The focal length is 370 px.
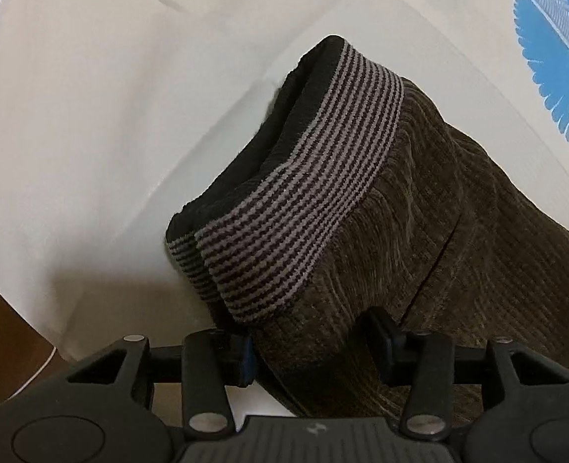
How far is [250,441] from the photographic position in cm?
5.7

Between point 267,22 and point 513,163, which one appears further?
point 513,163

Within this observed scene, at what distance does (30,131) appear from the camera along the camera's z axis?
176mm

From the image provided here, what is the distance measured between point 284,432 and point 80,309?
16.3cm

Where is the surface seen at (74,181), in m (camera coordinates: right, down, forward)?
(-0.118, -0.027, 0.183)

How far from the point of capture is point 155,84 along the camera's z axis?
0.649ft

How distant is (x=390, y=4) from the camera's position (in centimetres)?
24.6

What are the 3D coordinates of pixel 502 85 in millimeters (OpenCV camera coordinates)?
(193, -132, 272)

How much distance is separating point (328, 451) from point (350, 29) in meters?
0.258

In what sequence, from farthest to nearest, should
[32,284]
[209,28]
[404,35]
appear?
1. [404,35]
2. [209,28]
3. [32,284]

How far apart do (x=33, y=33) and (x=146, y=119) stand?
0.113 meters

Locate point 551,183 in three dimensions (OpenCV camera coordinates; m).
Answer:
(0.250, -0.045, 0.281)

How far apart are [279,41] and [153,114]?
0.094m

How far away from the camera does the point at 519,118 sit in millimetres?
275

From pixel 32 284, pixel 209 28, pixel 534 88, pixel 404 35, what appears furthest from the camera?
pixel 534 88

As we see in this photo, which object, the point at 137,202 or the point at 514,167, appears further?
the point at 514,167

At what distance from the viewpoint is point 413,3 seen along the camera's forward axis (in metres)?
0.253

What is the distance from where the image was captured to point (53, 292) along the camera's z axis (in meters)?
0.175

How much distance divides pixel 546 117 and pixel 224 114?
309 millimetres

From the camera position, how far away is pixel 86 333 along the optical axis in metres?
0.178

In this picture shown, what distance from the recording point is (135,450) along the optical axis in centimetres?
5.2

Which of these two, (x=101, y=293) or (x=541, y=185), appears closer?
(x=101, y=293)

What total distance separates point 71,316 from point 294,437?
16.9 cm
